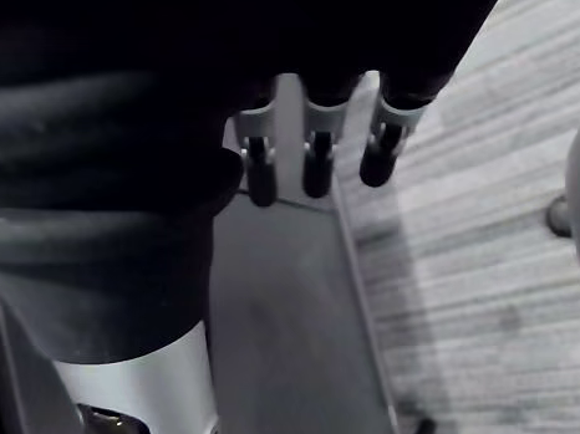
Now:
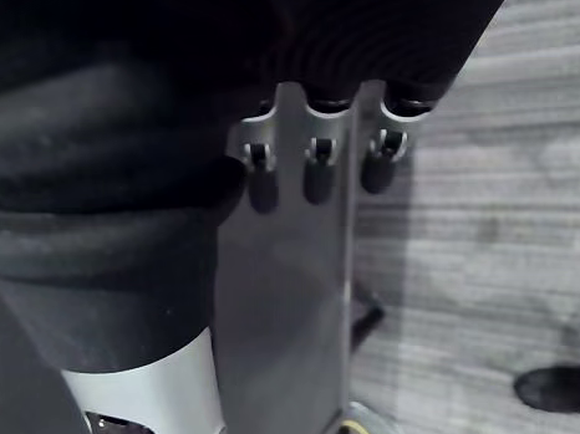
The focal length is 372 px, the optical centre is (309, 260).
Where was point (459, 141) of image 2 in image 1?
[453, 244]
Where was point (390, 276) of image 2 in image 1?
[429, 382]
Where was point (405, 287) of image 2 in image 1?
[447, 391]
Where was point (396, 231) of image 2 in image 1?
[420, 336]
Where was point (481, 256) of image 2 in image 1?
[511, 344]
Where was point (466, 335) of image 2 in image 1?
[527, 429]
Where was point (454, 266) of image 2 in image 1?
[490, 359]
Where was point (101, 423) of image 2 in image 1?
on the gripper
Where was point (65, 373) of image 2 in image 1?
on the gripper
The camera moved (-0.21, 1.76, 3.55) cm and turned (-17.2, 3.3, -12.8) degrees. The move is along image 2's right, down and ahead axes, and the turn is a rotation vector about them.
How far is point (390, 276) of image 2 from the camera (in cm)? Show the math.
Match in image 1: (429, 382)
Lens distortion: small
Corrected for the turn = (429, 382) rotated by (17.2, -3.3, 12.8) degrees = (384, 285)
Disparity in y = 285 - 276 = 9 px, too small to triangulate
Depth ≈ 58.8 cm
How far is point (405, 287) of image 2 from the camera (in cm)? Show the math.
Match in image 1: (447, 391)
Lens distortion: small
Corrected for the turn = (447, 391) rotated by (17.2, -3.3, 12.8) degrees = (397, 296)
Disparity in y = 296 - 287 = 9 px, too small to triangulate
Depth ≈ 57.9 cm
